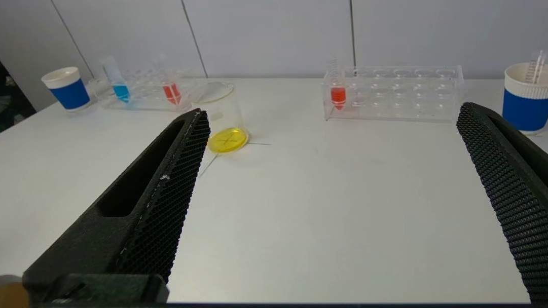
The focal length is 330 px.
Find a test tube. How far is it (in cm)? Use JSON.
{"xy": [110, 68], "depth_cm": 73.0}
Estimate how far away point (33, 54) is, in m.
1.009
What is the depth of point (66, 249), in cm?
6.9
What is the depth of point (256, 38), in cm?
77.5
